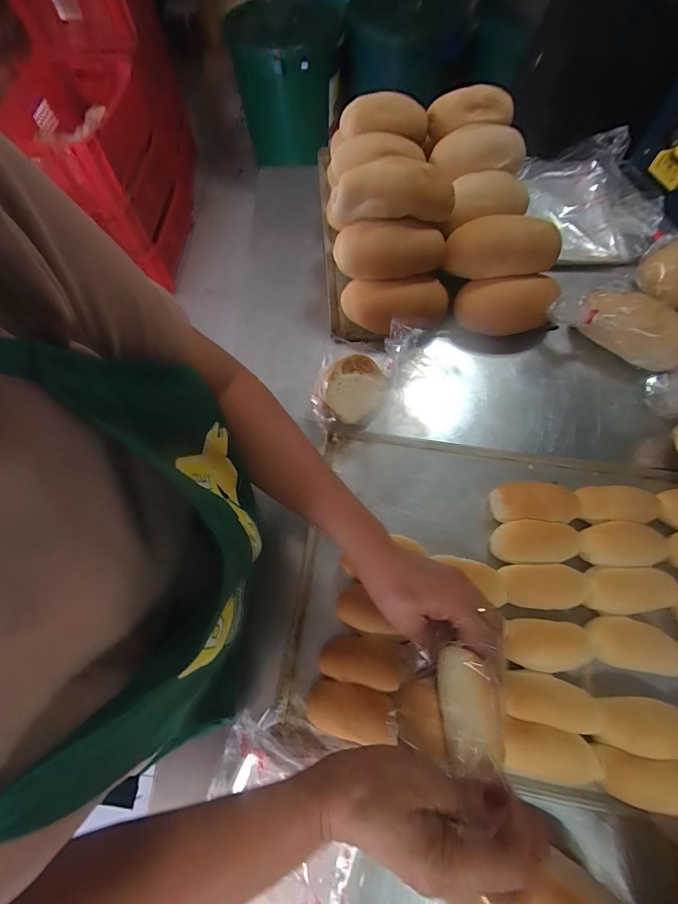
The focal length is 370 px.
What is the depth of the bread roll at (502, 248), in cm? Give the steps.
Edge pixels: (445, 251), (561, 241)
Actual size: about 15.7 cm
Apparent size = sqrt((561 - 445)^2 + (251 - 241)^2) = 116 px
Depth = focal length * actual size / apparent size = 370 * 15.7 / 116 = 50.1 cm
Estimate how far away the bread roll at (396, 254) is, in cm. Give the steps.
Edge pixels: (332, 251), (445, 251)
Actual size: about 14.4 cm
Apparent size = 445 - 332 = 113 px
Depth = focal length * actual size / apparent size = 370 * 14.4 / 113 = 47.2 cm
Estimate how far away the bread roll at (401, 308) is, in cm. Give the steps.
Edge pixels: (341, 309), (448, 305)
Actual size: about 14.4 cm
Apparent size = sqrt((448 - 341)^2 + (309 - 305)^2) = 107 px
Depth = focal length * actual size / apparent size = 370 * 14.4 / 107 = 49.8 cm
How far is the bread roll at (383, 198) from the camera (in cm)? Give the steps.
Edge pixels: (329, 200), (455, 193)
Actual size: about 15.6 cm
Apparent size = sqrt((455 - 329)^2 + (200 - 193)^2) = 126 px
Depth = focal length * actual size / apparent size = 370 * 15.6 / 126 = 45.8 cm
